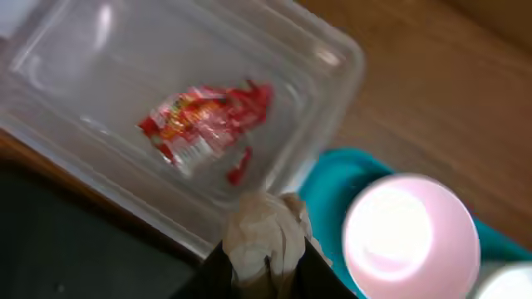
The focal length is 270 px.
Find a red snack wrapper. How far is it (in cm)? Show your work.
Location: (196, 124)
Edges: (189, 88), (234, 143)
Apparent size = sqrt((234 - 189)^2 + (143 - 88)^2) = 71 px
Physical size: about 7.1 cm
Depth = focal length * physical size / apparent size = 270 * 7.1 / 71 = 27.0 cm
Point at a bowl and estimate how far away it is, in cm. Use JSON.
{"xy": [411, 244], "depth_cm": 27.0}
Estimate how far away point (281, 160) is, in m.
0.28
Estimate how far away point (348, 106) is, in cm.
29.1
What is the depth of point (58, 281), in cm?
27.2
